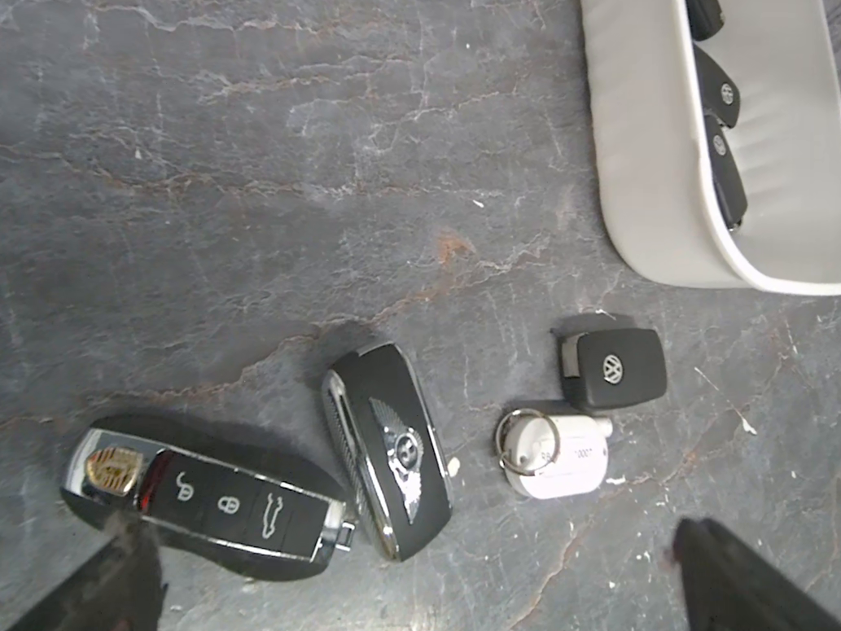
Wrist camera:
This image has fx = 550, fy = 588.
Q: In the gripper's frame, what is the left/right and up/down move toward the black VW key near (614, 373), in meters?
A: 0.089 meters to the right / 0.076 meters down
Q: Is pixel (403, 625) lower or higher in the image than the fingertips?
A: lower
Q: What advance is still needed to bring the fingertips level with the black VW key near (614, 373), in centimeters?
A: 13.2 centimeters
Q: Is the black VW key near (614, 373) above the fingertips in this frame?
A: yes
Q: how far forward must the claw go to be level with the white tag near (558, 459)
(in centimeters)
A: 9.9 centimeters
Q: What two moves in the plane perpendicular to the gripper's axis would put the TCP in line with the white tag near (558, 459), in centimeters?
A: 5.8 centimeters to the right / 9.1 centimeters down
